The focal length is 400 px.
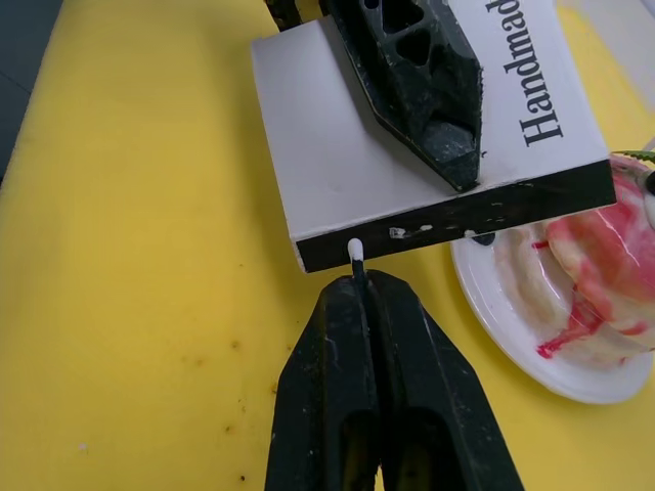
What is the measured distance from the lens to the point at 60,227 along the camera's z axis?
137 mm

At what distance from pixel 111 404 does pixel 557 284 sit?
0.173 m

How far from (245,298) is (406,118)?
0.287 ft

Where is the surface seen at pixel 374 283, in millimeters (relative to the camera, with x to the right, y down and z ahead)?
(10, 9, 91)

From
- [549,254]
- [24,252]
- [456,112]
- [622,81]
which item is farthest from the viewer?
[622,81]

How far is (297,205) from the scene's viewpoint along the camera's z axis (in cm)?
10.9

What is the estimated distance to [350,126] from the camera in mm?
109

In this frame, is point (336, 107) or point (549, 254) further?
point (549, 254)

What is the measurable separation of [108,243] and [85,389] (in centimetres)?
4.9

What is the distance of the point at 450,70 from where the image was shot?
9.5cm

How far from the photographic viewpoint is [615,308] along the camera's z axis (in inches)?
6.05

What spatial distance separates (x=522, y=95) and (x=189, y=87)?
15.2 centimetres

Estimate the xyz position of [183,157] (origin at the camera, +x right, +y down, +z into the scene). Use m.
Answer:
(-0.062, -0.037, 0.169)

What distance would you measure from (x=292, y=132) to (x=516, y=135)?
0.059 metres

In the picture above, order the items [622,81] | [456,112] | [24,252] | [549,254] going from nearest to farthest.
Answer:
[456,112] < [24,252] < [549,254] < [622,81]

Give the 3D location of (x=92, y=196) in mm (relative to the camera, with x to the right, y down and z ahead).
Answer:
(-88, -17, 147)

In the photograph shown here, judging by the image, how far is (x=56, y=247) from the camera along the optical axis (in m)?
0.134

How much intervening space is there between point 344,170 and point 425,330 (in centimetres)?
5.3

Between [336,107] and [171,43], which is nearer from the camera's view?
[336,107]

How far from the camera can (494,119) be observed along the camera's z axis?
100mm

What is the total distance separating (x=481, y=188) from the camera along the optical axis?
0.325ft

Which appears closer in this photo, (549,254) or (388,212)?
(388,212)

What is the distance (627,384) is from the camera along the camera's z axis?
0.610ft
